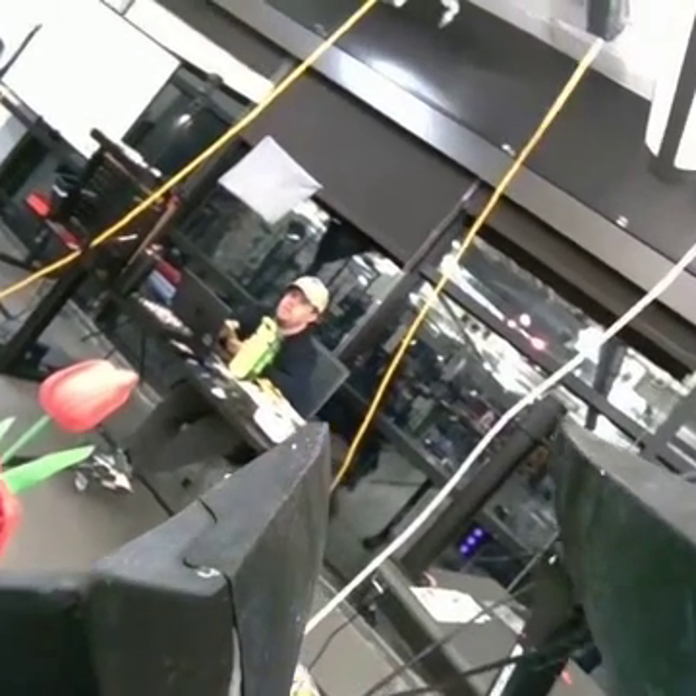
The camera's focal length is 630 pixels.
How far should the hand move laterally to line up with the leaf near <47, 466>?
190 millimeters to the left or so.
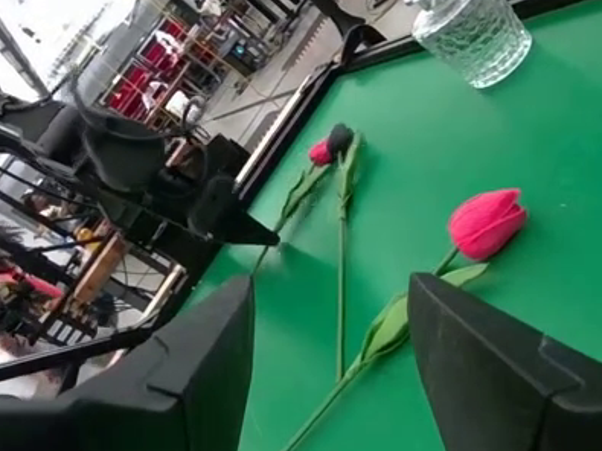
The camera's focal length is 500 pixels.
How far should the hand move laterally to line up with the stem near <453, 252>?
101 millimeters to the right or so.
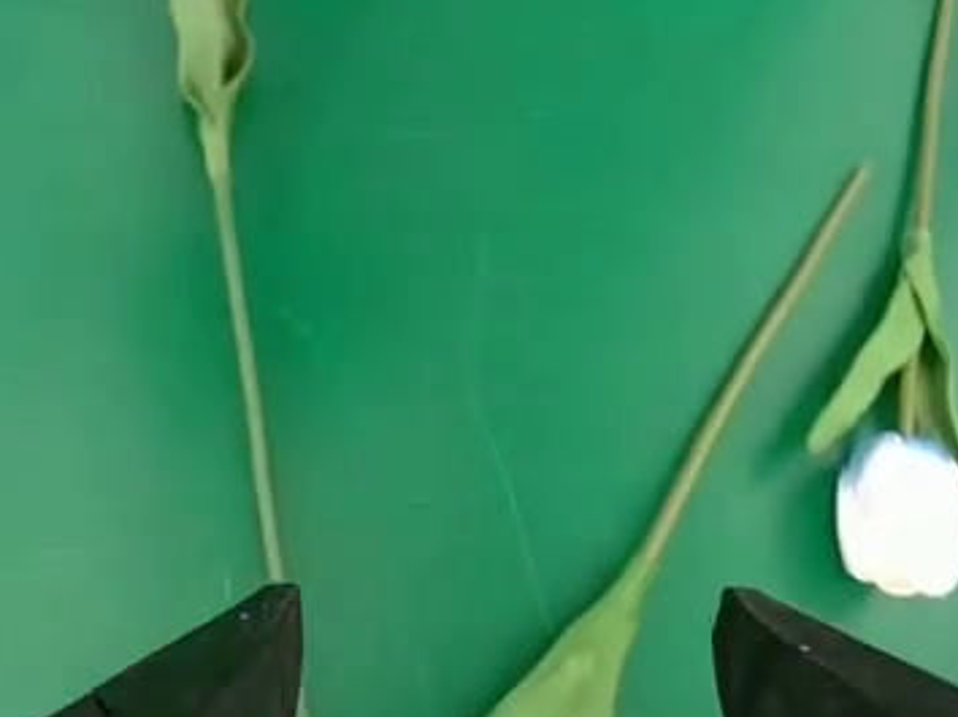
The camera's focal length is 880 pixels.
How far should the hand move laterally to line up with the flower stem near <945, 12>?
199 millimeters to the right or so.
